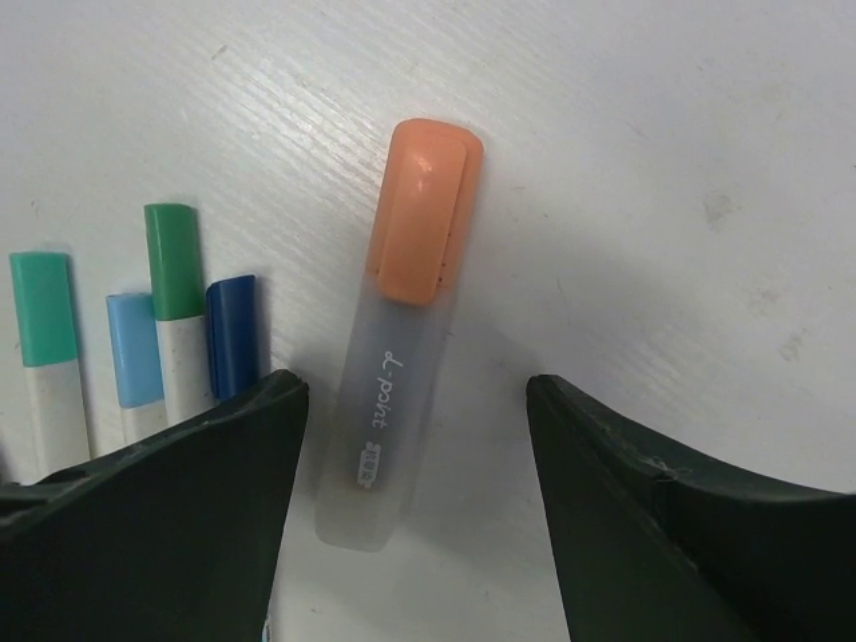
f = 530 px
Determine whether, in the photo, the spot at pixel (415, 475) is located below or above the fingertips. below
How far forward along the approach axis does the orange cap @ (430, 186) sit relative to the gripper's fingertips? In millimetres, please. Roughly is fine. 26
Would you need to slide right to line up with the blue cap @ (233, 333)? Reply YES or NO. NO
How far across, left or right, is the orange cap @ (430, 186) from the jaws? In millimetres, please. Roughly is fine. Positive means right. 4
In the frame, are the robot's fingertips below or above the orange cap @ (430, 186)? below
